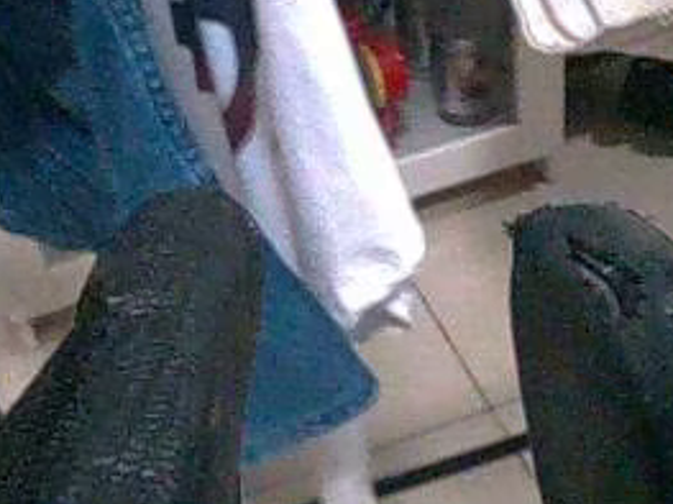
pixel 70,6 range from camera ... 466 millimeters.
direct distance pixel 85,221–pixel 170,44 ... 193 millimeters.
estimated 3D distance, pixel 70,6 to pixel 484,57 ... 889 millimeters.
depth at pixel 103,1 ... 416 millimeters.
